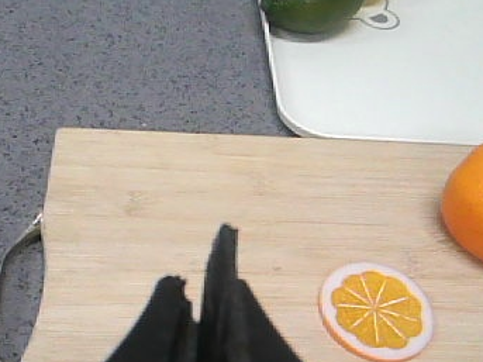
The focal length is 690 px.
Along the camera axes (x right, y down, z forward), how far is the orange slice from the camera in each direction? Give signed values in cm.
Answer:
(8.3, 7.1, 34.8)
